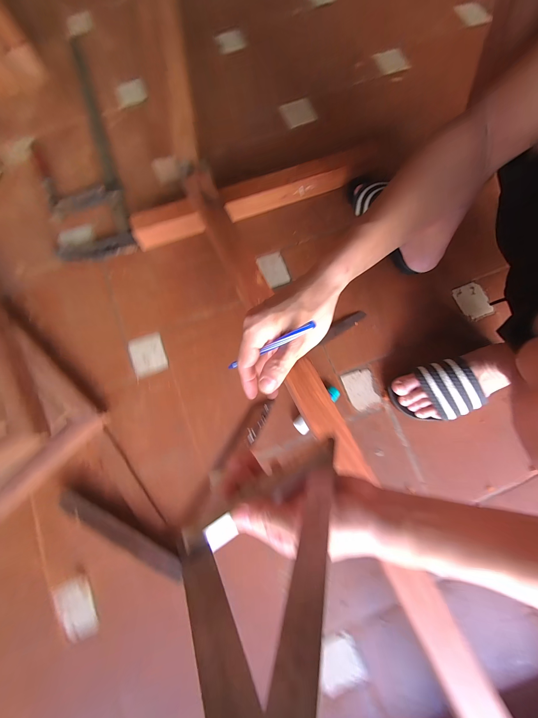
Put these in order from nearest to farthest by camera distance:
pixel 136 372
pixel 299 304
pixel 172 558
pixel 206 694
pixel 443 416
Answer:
pixel 206 694 < pixel 299 304 < pixel 172 558 < pixel 443 416 < pixel 136 372

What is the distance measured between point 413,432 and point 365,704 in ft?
1.407

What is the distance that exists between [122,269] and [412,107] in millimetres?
921

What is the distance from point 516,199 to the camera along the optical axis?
38.9 centimetres

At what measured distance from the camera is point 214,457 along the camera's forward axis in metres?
0.461

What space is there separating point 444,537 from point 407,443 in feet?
0.935

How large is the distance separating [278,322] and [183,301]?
36.9cm

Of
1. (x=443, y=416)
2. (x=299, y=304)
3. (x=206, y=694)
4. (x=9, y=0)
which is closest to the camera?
(x=206, y=694)

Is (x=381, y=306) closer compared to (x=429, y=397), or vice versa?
(x=429, y=397)

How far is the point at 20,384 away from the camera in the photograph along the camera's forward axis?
1.473ft

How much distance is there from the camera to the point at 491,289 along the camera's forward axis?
0.546m

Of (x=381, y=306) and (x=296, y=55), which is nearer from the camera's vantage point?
(x=381, y=306)

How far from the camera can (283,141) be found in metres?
0.657

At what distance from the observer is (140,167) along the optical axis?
0.670 metres

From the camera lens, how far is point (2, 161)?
597 mm

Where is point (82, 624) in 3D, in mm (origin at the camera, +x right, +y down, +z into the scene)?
(-305, 434, 414)

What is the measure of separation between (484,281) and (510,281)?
14.0 cm

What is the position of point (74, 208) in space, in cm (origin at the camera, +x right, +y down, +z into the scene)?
(-44.1, -34.0, 57.3)

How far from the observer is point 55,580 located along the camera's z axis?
1.407ft

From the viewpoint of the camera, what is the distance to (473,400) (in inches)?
17.66

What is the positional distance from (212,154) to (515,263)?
68.2 centimetres

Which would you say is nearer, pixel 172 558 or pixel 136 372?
pixel 172 558

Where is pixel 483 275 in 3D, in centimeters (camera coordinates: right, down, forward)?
(46.6, -18.1, 55.0)
